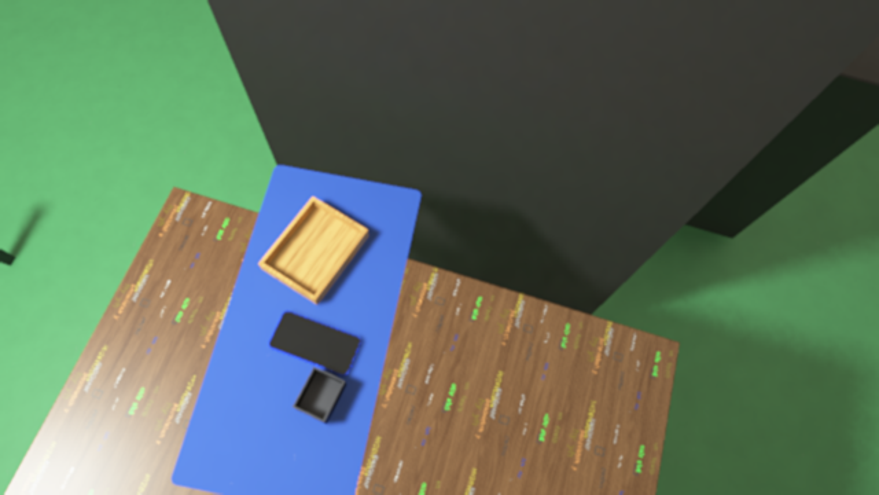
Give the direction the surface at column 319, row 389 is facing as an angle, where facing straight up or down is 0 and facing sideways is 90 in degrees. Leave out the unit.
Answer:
1
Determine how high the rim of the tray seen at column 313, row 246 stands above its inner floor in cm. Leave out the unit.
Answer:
2
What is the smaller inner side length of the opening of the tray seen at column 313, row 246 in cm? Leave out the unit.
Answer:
11
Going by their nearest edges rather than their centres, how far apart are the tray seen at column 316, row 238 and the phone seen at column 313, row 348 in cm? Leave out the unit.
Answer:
3
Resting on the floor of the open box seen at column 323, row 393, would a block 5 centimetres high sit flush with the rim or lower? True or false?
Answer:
False.
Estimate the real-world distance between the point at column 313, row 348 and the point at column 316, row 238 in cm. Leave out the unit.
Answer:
21
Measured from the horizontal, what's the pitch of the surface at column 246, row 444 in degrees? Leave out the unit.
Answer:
0
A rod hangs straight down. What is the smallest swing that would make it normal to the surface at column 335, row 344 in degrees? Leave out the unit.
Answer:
0
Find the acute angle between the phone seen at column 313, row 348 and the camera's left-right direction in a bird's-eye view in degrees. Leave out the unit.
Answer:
20
